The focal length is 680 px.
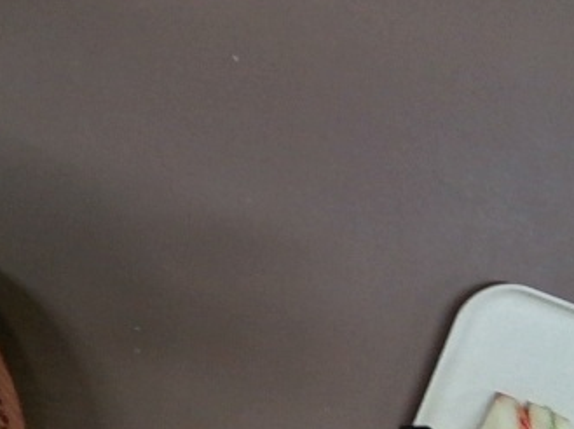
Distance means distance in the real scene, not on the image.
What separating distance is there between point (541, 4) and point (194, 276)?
26.9cm

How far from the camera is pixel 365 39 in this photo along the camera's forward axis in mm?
419

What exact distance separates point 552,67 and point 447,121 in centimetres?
6.9

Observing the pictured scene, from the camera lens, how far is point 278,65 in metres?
0.42

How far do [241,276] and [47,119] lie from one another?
16.2cm

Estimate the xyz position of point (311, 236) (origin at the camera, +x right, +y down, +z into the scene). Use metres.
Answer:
(0.015, 0.014, 0.424)

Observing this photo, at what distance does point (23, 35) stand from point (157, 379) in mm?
240

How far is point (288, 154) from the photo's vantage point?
42.4 centimetres

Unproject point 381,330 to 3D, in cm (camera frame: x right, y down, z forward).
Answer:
(5.8, 7.2, 42.2)

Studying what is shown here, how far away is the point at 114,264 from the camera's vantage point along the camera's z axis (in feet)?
1.42

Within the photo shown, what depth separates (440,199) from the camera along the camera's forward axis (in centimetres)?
41.8

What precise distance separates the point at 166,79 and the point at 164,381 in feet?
0.63

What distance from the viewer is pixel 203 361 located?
43.0 centimetres

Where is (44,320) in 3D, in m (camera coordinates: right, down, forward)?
(-0.159, 0.069, 0.436)

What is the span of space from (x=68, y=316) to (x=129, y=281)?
4.7 centimetres

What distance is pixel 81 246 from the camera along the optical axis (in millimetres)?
433

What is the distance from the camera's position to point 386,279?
421 mm

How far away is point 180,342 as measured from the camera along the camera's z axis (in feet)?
1.41
